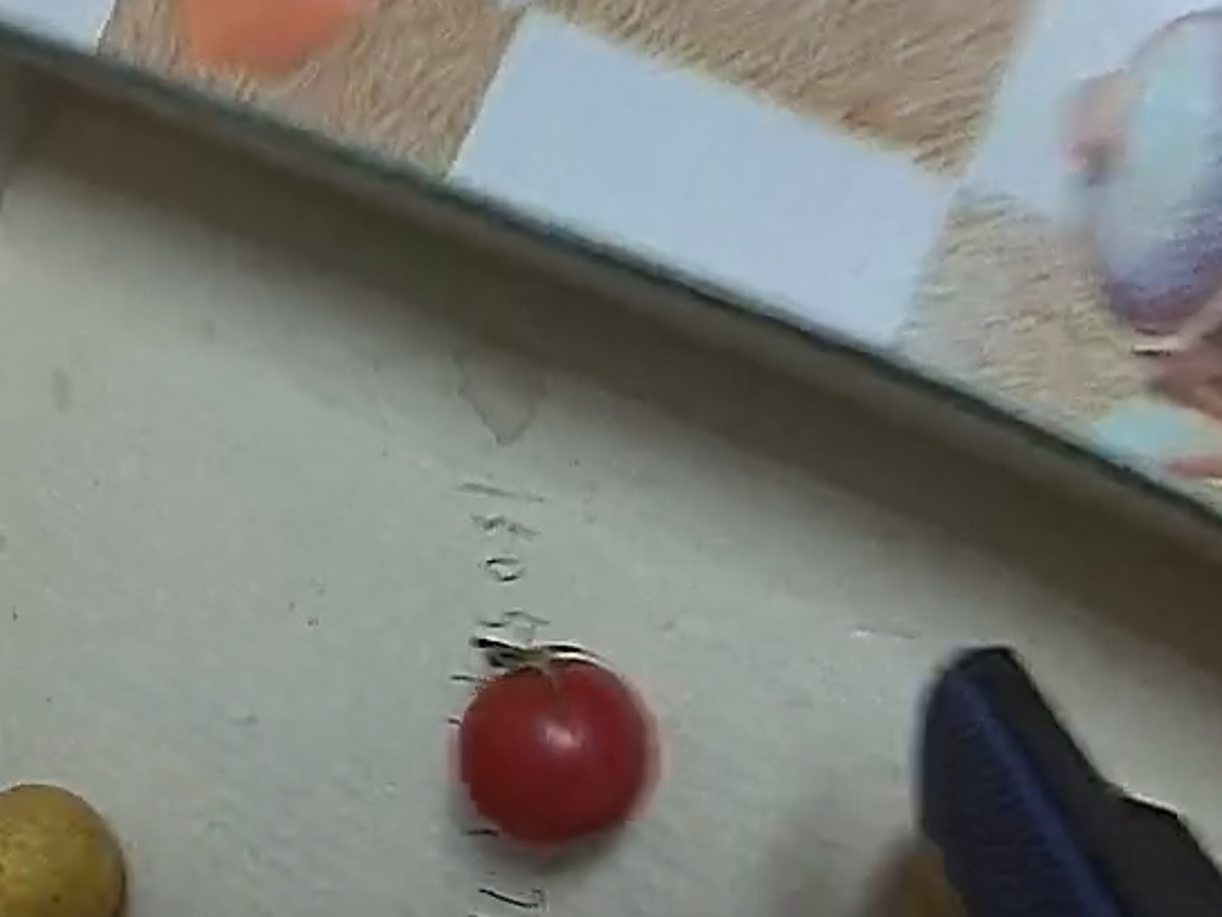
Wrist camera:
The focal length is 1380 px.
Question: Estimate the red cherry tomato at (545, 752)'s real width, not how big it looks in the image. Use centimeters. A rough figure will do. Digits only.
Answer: 2

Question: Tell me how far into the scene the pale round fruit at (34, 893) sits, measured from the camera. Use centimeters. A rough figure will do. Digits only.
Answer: 17

